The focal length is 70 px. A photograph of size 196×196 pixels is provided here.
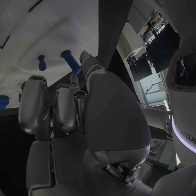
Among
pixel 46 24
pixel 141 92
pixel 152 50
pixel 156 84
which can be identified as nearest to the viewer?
pixel 46 24

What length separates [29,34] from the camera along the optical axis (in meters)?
0.05

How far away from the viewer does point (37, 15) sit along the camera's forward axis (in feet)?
0.14

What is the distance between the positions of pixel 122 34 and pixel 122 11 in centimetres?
142.1

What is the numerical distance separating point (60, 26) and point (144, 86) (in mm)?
3757

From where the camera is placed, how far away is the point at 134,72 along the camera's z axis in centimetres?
160.1

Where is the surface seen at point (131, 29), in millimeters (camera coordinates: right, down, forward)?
(725, -1101, 1170)

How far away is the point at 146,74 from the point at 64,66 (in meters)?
1.58

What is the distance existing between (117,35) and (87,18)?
135 millimetres

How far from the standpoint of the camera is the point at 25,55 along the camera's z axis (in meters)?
0.07

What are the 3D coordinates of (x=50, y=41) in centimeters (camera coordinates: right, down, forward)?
(-7.3, -6.9, 8.3)

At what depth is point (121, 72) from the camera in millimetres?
1393

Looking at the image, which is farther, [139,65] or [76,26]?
[139,65]

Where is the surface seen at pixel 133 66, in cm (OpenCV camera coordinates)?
(83.7, -56.2, 155.1)

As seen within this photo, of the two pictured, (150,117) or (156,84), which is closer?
(150,117)

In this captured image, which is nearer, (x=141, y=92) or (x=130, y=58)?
(x=130, y=58)

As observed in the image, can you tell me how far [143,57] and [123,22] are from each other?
1.49m

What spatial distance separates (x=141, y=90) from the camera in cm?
317.7

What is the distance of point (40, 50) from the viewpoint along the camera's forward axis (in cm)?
8.3

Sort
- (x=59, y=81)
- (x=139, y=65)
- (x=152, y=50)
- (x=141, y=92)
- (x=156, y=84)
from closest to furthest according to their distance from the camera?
(x=59, y=81), (x=152, y=50), (x=139, y=65), (x=156, y=84), (x=141, y=92)

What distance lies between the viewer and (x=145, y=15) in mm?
536

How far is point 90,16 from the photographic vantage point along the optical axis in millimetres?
88

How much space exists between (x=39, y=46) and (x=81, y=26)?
75mm
